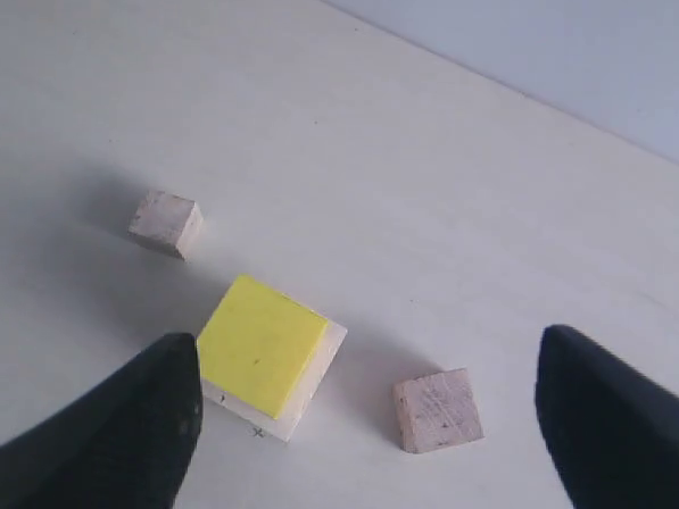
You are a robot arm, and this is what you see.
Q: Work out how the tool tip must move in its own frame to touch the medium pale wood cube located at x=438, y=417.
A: 5.5 cm right / 19.7 cm down / 21.9 cm forward
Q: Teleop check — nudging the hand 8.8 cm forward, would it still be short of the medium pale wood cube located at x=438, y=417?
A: yes
